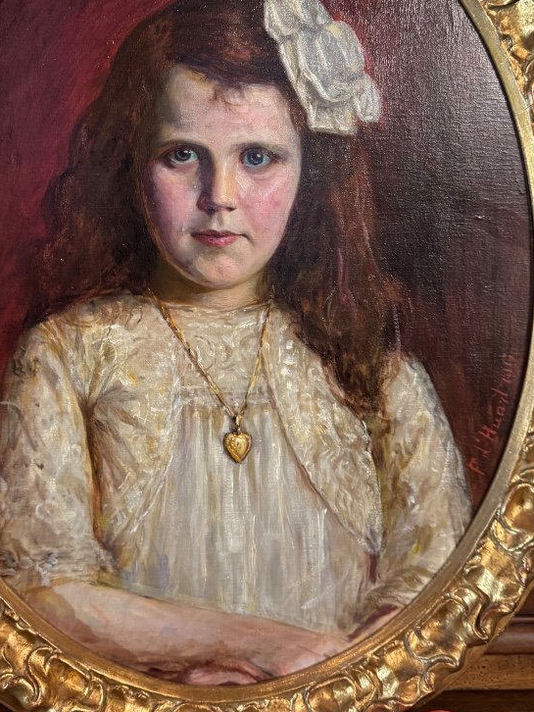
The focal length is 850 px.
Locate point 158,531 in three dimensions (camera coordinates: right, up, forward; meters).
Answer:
(-0.11, -0.18, 0.87)

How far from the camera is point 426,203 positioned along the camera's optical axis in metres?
0.85

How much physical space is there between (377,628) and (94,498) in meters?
0.32

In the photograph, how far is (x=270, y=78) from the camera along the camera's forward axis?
805 millimetres

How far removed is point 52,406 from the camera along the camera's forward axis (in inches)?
33.5

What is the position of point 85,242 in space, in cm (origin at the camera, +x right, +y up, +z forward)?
(-18, 11, 83)

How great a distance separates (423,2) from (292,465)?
0.48 metres

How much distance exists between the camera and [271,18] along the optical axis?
80 cm

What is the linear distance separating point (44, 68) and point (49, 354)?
283mm

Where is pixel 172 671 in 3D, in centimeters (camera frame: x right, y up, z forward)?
(-10, -31, 88)

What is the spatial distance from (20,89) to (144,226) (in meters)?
0.18

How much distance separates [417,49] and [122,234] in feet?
1.14

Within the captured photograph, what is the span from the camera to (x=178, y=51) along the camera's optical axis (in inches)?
31.3

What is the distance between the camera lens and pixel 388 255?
86 cm

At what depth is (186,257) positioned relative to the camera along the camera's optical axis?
84cm

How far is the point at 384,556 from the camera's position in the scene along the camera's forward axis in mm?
898

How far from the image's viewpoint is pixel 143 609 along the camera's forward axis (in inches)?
34.6

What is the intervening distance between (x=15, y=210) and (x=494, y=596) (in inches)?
24.2
